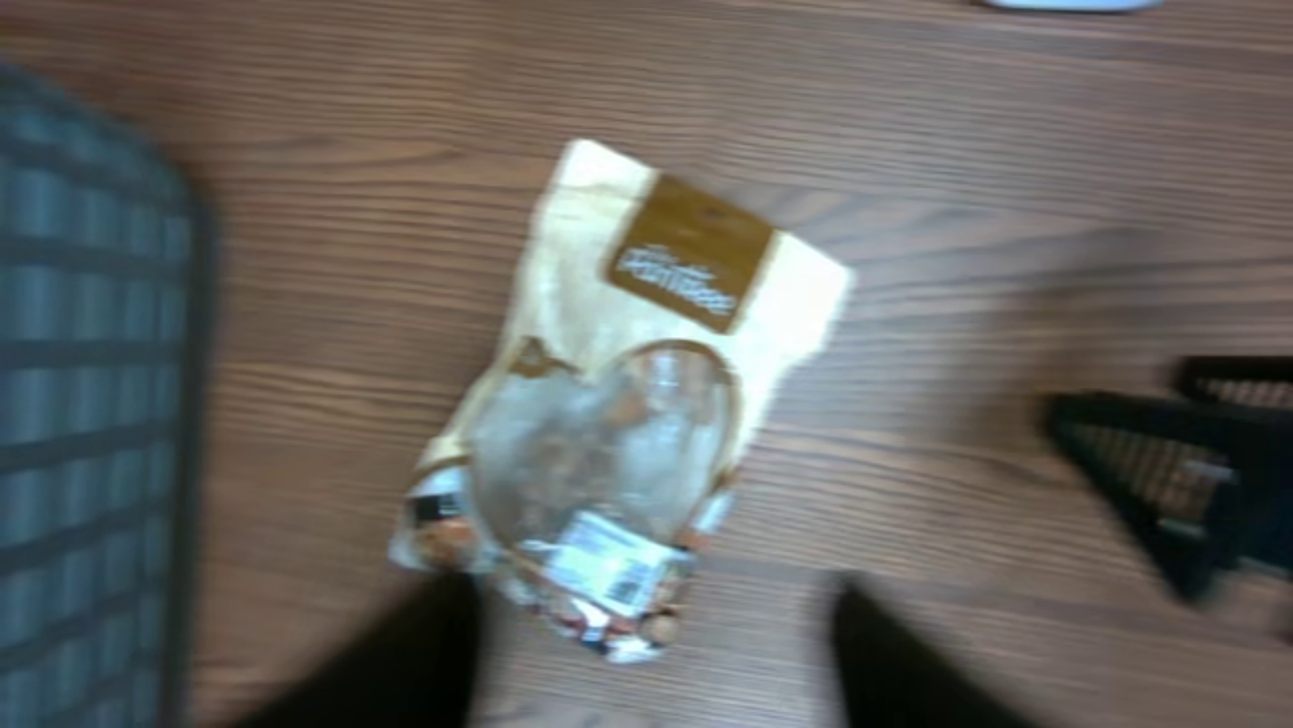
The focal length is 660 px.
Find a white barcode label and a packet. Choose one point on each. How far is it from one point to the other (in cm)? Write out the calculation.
White barcode label: at (609, 563), depth ~ 30.9 cm
Packet: at (675, 300), depth ~ 30.7 cm
Offset in the image plane ~ 12.7 cm
Depth offset = 30.9 - 30.7 = 0.2 cm
Total distance = sqrt(offset in the image plane**2 + depth offset**2) = sqrt(12.7**2 + 0.2**2) = 12.7 cm
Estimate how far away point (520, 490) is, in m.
0.311
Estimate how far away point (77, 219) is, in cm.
24.0
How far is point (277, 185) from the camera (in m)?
0.347
